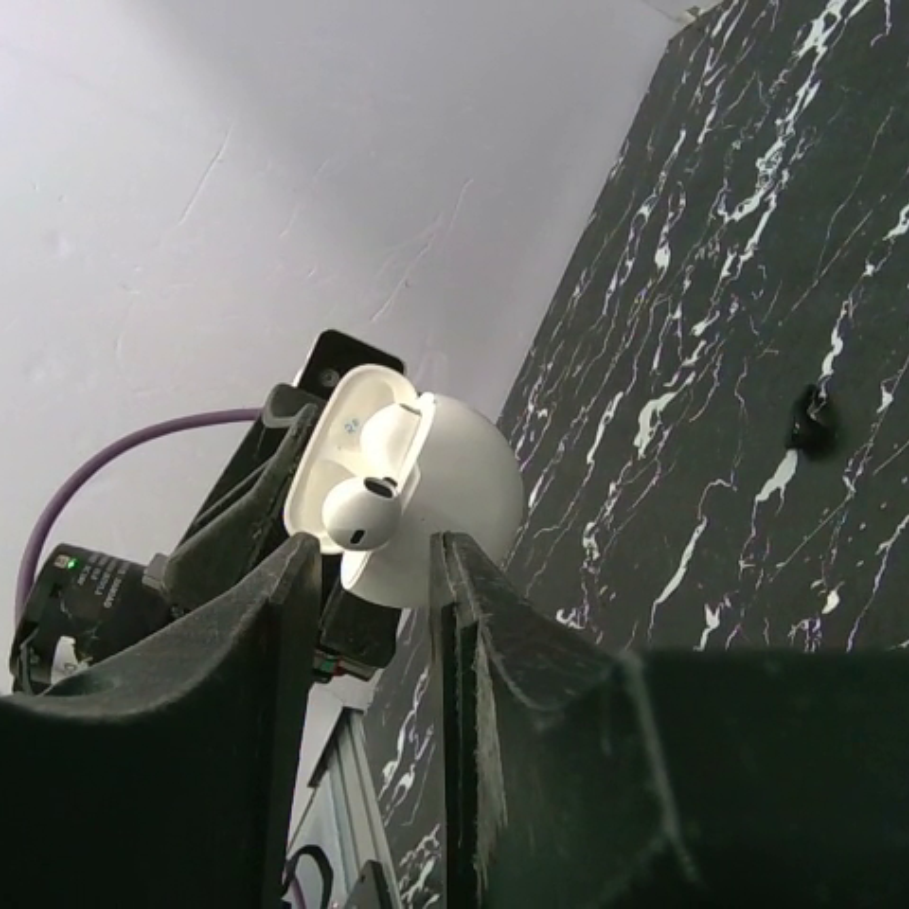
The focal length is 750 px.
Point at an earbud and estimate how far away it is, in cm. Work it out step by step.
Position in the image: (364, 506)
Opposite edges: (322, 514), (400, 514)
Size in pixels = 400 - 322 = 78 px
Physical size ≈ 1.6 cm
Depth = focal length · physical size / size in pixels = 750 · 1.6 / 78 = 15.4 cm
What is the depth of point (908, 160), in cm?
33.0
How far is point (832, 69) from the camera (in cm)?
41.5
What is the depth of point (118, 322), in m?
0.651
